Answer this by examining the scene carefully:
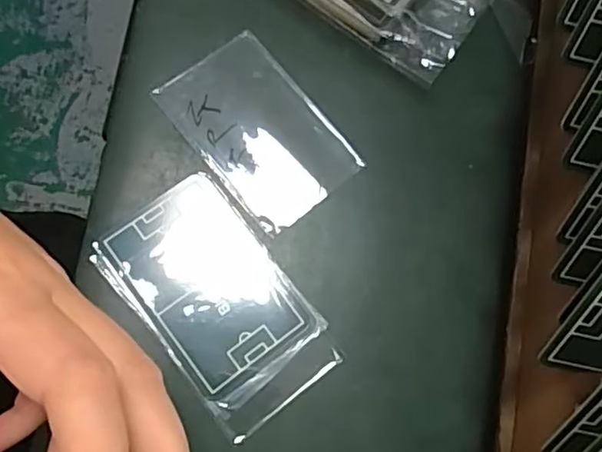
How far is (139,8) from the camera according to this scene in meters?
0.288

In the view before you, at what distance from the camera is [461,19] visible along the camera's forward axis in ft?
0.950

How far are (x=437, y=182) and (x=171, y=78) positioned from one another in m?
0.133

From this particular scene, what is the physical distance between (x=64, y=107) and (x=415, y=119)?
931mm

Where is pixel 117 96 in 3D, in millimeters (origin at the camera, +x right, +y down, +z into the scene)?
(-85, -60, 275)

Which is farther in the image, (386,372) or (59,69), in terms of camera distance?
(59,69)

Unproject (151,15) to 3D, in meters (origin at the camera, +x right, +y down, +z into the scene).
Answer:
(-0.072, -0.101, 0.287)

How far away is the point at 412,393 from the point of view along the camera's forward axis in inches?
9.80

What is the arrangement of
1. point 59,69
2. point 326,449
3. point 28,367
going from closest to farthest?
point 28,367
point 326,449
point 59,69

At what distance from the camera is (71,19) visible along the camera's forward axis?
110.9 cm

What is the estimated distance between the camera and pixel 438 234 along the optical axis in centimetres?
27.1

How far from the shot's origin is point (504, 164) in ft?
0.922

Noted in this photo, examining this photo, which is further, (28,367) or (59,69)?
(59,69)

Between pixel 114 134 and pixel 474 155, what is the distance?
168mm

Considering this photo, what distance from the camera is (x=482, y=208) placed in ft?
0.902

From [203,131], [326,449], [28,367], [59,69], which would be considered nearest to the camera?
[28,367]

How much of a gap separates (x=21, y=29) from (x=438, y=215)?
105.5cm

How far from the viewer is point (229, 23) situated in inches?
11.31

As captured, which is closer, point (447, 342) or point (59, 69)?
point (447, 342)

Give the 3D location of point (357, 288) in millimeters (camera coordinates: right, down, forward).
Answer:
(25, 28, 262)

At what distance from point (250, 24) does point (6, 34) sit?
0.975 m

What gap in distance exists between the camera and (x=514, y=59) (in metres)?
0.297

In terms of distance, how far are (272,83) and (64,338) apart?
0.169 m
